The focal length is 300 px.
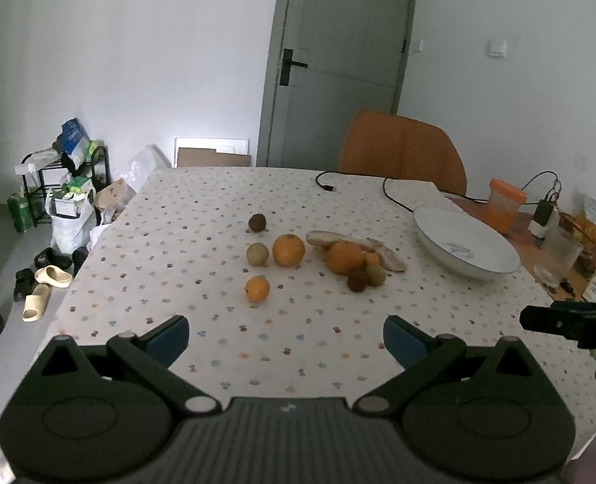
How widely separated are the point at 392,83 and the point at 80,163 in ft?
6.489

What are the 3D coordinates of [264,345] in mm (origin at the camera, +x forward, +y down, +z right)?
(244, 90, -29)

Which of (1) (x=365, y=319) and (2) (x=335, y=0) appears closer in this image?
(1) (x=365, y=319)

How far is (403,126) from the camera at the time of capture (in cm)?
88.7

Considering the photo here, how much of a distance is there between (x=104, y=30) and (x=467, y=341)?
6.924ft

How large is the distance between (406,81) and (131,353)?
1.996m

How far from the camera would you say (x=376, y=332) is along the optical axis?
274 millimetres

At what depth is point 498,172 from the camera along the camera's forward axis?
1.004 metres

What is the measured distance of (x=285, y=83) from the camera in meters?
1.553

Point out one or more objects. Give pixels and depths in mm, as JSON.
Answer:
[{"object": "dark brown fruit", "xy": [257, 222], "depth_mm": 395}, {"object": "pale green fruit", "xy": [257, 254], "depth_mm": 331}, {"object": "table", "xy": [196, 205], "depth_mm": 446}, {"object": "small orange", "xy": [257, 289], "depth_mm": 281}]

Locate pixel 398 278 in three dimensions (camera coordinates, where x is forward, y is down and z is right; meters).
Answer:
(0.354, 0.046, 0.126)

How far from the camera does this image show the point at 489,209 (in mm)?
579

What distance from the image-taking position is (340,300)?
309 mm

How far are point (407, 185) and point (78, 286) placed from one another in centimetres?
68.8

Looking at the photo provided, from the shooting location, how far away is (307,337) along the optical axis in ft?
0.850

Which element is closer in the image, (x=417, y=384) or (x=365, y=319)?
(x=417, y=384)

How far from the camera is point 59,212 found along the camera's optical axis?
1.248m

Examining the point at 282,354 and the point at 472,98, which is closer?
the point at 282,354
